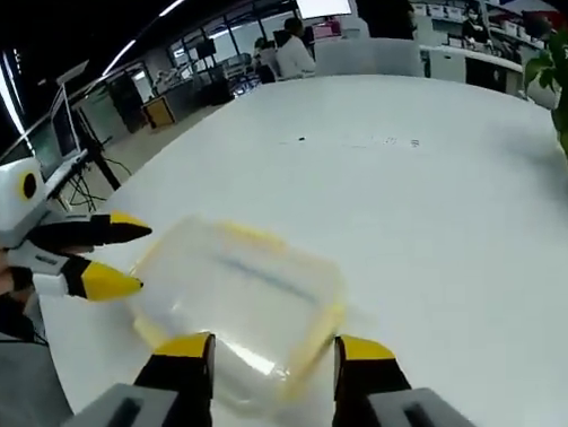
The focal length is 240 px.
Camera-to-spot at (449, 212) range? Reply in plain English. About 9.1 inches.
Say the depth of the spot at (311, 86). Reply in plain English. The camera is 30.6 inches from the spot at (311, 86).
Estimate how far the spot at (455, 296) lies from the spot at (449, 212) in the physical scene. Reply in plain English. Around 4.3 inches.
Would the spot at (455, 296) be farther from the viewpoint than the spot at (111, 198)? No
Of the two, the spot at (174, 331) and the spot at (238, 184), which is closest to the camera? Reply in plain English. The nearer one is the spot at (174, 331).
Guess how far the spot at (447, 112) is from the lens. Reply in plain English. 16.9 inches, roughly.
Estimate the real-world distance between the spot at (174, 331) and the spot at (111, 198). Reply in plain English. Straight line: 20.2 inches.
